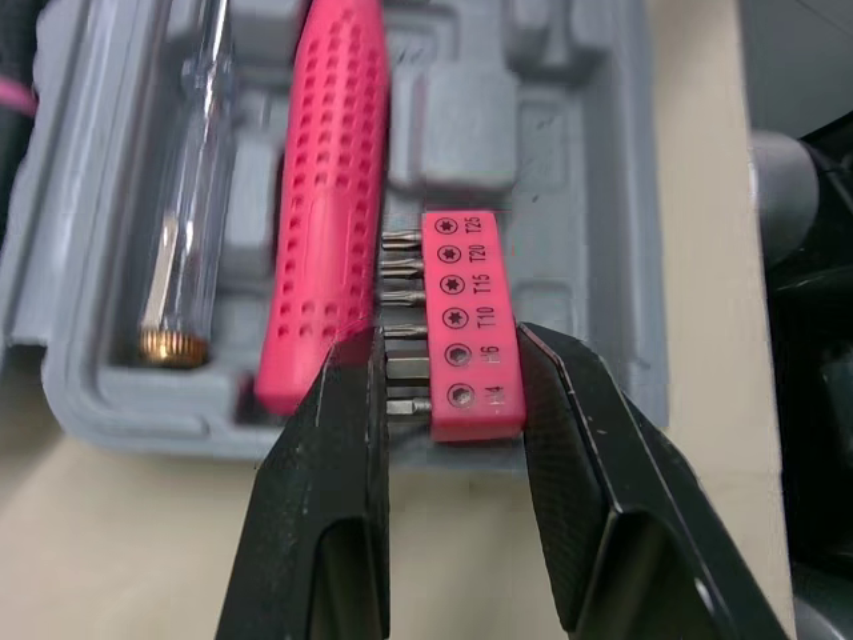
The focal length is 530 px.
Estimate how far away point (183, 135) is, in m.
0.11
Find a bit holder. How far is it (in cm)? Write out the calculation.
Pixel: (467, 292)
Opposite edges: (427, 327), (514, 323)
Span in pixels = sqrt((514 - 427)^2 + (327 - 323)^2) = 87 px
Actual span ≈ 1.5 cm
Distance = focal length * actual span / span in pixels = 530 * 1.5 / 87 = 9.1 cm
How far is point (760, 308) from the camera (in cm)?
12.5
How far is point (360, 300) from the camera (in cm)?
10.2
